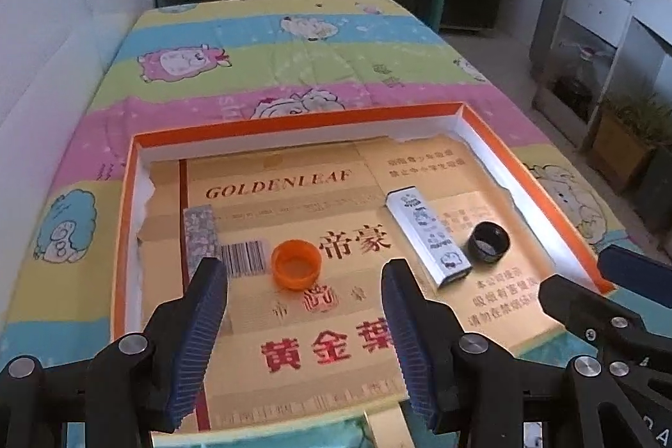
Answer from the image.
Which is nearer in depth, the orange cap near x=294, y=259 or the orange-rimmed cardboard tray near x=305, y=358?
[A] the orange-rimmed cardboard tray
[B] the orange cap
A
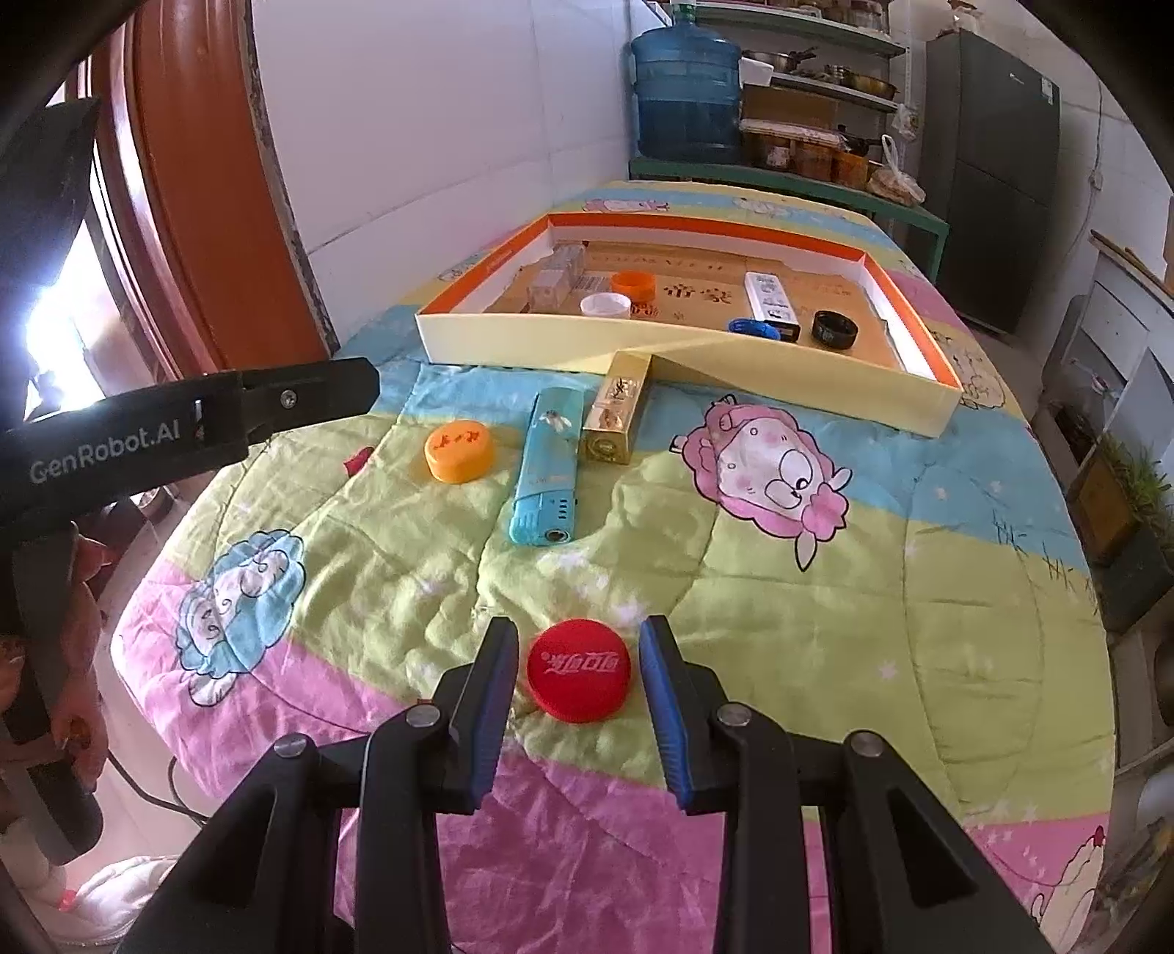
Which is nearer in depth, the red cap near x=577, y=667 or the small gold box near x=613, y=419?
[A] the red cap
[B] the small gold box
A
